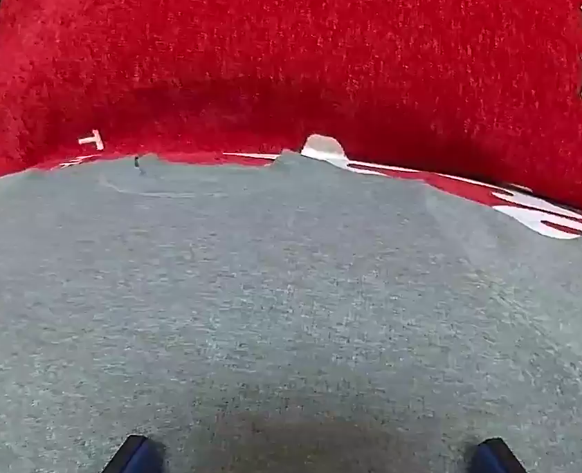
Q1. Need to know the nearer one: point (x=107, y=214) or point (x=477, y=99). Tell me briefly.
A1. point (x=107, y=214)

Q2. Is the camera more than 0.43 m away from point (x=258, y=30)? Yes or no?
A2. no

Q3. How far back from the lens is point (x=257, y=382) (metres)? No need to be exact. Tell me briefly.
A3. It's roughly 0.13 m from the lens.

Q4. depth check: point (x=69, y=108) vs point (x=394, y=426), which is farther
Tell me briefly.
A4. That would be point (x=69, y=108).

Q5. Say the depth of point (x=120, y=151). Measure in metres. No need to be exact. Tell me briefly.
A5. It's 0.43 m away.

